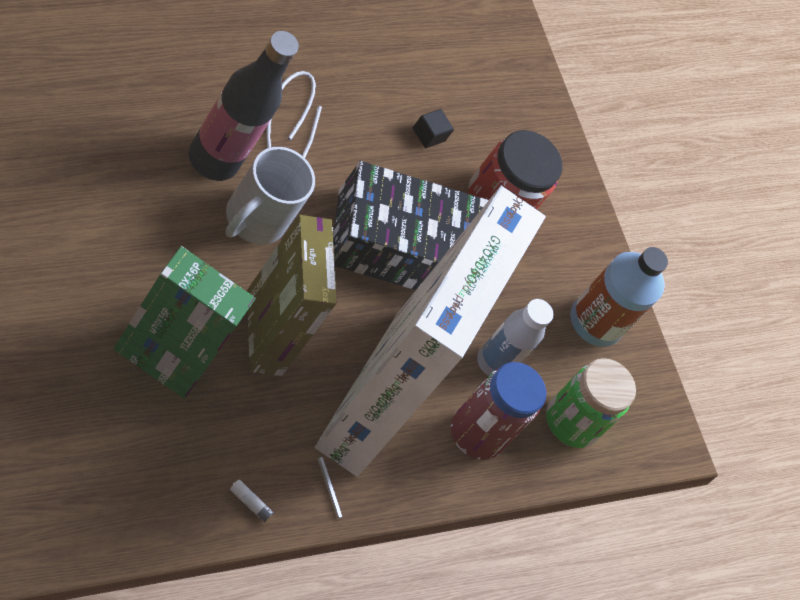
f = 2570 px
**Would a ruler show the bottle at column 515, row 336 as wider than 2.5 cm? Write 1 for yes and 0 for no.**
1

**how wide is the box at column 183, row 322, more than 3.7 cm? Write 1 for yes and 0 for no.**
1

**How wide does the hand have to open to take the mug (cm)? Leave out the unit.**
7

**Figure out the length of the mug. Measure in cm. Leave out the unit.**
11

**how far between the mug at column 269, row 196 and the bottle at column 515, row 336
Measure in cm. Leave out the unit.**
30

